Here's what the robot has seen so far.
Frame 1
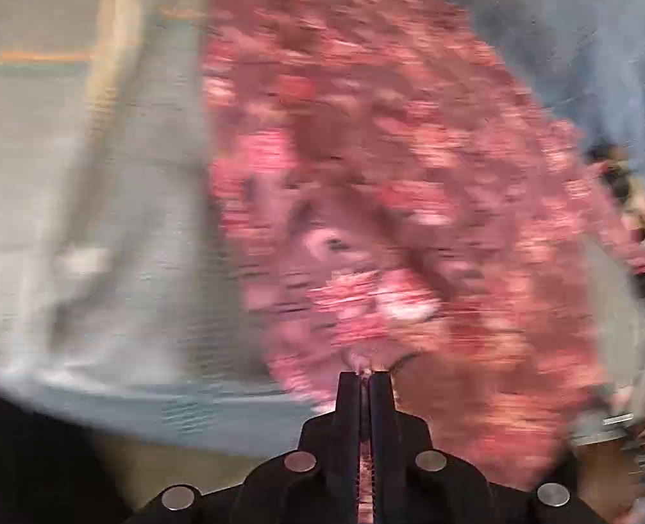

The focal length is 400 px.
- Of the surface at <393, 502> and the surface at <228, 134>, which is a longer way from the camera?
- Farther: the surface at <228, 134>
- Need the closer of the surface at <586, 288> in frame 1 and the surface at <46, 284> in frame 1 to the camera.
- The closer one is the surface at <46, 284> in frame 1.
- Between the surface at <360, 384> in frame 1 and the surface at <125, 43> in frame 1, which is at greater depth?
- The surface at <125, 43> in frame 1 is the more distant one.
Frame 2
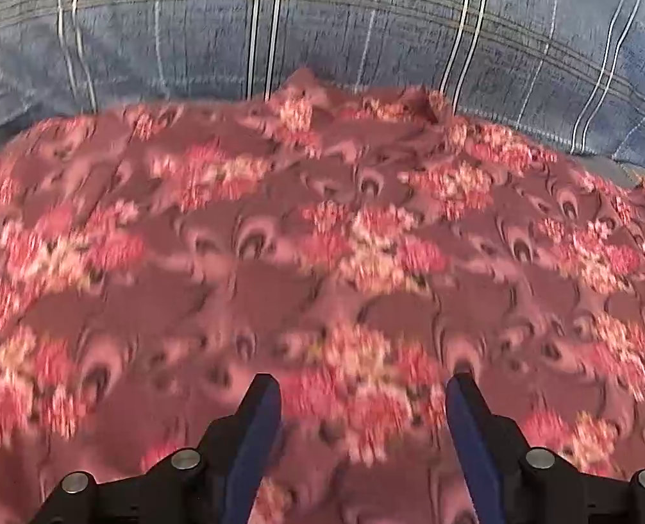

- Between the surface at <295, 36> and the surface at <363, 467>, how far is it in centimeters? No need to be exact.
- Best guess: 27 centimeters.
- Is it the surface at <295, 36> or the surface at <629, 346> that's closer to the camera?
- The surface at <629, 346> is closer to the camera.
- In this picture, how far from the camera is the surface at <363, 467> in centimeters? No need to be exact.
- It's about 12 centimeters away.
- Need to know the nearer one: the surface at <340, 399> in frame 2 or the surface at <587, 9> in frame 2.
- The surface at <340, 399> in frame 2 is closer to the camera.
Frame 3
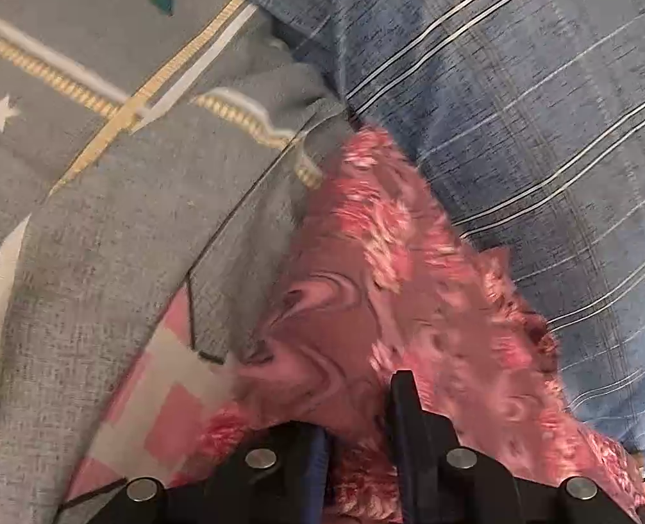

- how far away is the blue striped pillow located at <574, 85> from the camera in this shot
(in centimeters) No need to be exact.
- It's roughly 24 centimeters from the lens.
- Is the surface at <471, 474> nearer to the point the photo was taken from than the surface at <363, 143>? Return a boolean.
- true
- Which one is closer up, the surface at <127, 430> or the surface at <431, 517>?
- The surface at <431, 517> sits closer.
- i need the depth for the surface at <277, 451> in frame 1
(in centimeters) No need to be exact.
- Depth: 20 centimeters.
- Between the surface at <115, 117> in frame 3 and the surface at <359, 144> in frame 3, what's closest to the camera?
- The surface at <115, 117> in frame 3 is closer to the camera.
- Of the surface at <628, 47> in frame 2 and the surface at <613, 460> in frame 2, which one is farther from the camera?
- Looks like the surface at <628, 47> in frame 2.
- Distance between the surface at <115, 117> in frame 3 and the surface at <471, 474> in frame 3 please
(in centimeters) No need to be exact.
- Just about 16 centimeters.
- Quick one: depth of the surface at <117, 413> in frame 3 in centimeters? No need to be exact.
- Looks like 9 centimeters.
